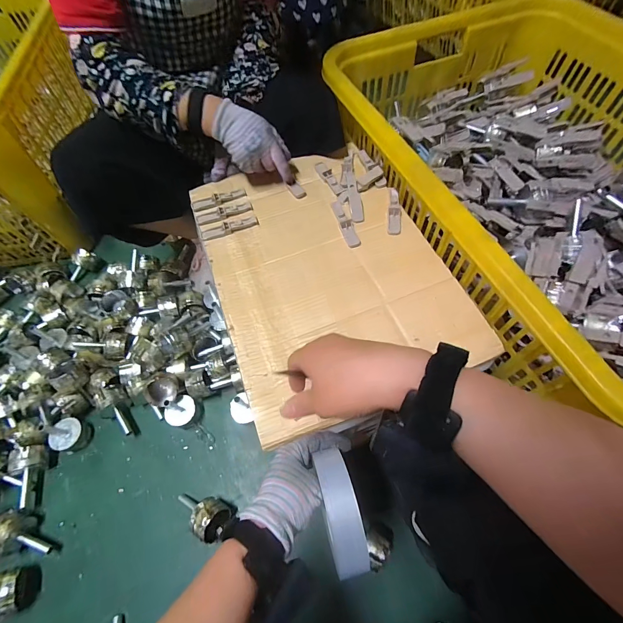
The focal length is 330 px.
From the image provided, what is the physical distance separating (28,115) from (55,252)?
34.0 centimetres

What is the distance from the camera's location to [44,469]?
0.680 m

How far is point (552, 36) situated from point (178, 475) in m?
1.285

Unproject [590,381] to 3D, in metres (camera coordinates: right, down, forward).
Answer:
(0.269, 0.068, 0.318)

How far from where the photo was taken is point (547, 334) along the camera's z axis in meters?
0.345

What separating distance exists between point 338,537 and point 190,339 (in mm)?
523

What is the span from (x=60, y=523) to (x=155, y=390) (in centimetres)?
30.4

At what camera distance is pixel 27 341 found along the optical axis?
2.599 feet

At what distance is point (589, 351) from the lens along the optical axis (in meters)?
0.321

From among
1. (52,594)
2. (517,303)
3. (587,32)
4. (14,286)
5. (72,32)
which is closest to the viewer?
(517,303)

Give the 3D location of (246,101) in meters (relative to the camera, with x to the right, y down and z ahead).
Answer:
(-0.132, -0.428, 0.671)

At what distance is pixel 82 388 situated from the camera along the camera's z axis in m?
0.710

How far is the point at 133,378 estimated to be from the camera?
0.711m

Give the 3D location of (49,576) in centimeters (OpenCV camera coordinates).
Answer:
(-47.7, 48.4, 60.1)

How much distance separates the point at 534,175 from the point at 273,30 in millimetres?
597

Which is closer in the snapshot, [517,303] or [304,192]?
[517,303]

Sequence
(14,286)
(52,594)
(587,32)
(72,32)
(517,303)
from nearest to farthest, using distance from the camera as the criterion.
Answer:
(517,303)
(72,32)
(52,594)
(587,32)
(14,286)

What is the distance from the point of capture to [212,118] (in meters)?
0.549

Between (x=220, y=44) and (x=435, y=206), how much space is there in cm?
60.0

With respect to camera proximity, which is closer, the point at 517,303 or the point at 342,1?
the point at 517,303

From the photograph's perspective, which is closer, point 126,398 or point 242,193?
point 242,193

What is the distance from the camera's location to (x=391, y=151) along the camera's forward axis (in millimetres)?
500

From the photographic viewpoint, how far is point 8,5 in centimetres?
108.1
